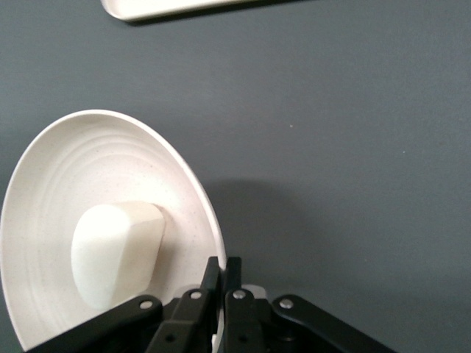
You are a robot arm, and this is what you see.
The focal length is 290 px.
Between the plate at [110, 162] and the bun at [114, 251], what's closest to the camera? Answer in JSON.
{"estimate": "bun"}
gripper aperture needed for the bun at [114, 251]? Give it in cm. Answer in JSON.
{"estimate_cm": 5.1}
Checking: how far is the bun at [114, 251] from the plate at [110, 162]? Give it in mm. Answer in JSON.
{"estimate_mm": 62}
